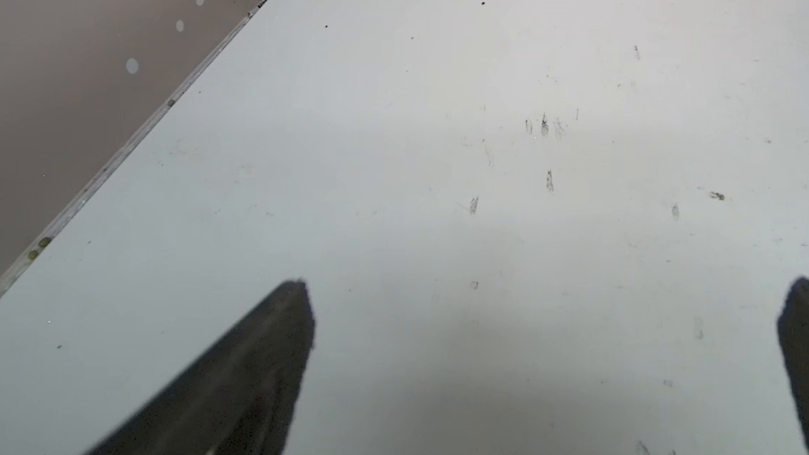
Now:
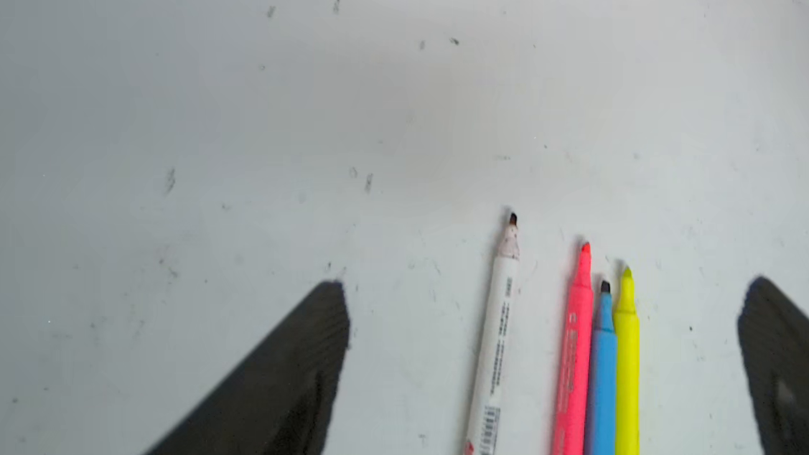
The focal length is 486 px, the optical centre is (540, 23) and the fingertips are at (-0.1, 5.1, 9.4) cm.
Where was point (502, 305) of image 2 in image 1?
out of view
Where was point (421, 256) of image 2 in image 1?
out of view
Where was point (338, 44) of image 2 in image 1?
[562, 229]
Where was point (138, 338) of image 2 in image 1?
out of view
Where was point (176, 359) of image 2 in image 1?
out of view
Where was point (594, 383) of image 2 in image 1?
out of view
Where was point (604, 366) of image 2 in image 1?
out of view
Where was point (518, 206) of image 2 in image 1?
out of view
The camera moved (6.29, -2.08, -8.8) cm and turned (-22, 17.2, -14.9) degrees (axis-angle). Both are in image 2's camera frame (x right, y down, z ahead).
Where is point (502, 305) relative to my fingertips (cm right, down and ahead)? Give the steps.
In image 1: out of view, so can't triangulate
Depth ~ 27.5 cm
Right of the camera ~ -2.2 cm
Down from the camera ~ 14.9 cm
Offset = (right, down, depth) - fingertips = (-2.2, 14.9, 27.5) - (-0.1, 5.1, 9.4) = (-2.1, 9.8, 18.1) cm
Between the fingers? no
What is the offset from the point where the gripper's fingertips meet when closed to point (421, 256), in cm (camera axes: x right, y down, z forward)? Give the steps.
In image 1: out of view, so can't triangulate
Depth ~ 27.9 cm
Right of the camera ~ -6.8 cm
Down from the camera ~ 12.5 cm
Offset = (right, down, depth) - fingertips = (-6.8, 12.5, 27.9) - (-0.1, 5.1, 9.4) = (-6.7, 7.4, 18.5) cm
Between the fingers? no
